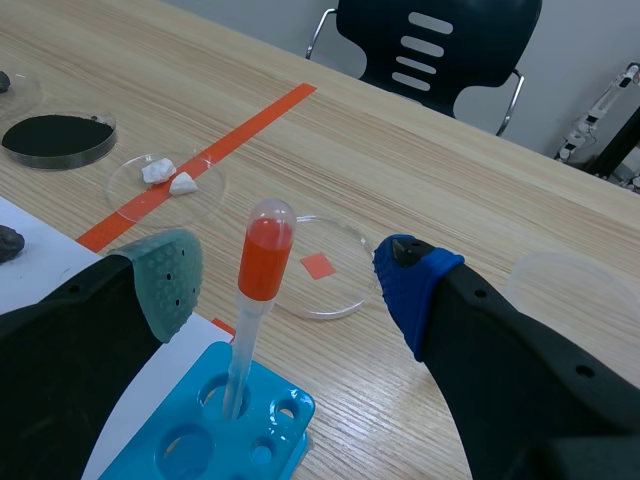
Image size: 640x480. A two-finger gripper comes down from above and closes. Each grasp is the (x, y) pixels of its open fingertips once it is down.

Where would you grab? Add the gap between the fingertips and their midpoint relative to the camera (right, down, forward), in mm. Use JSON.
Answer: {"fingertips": [[132, 198], [182, 158]], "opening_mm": 61, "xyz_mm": [-138, -50, 320]}

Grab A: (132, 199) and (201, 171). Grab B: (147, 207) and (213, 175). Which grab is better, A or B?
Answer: B

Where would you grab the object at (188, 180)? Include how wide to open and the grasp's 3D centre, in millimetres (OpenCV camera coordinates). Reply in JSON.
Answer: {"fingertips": [[168, 205], [196, 176]], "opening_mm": 41, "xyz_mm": [-116, -39, 316]}

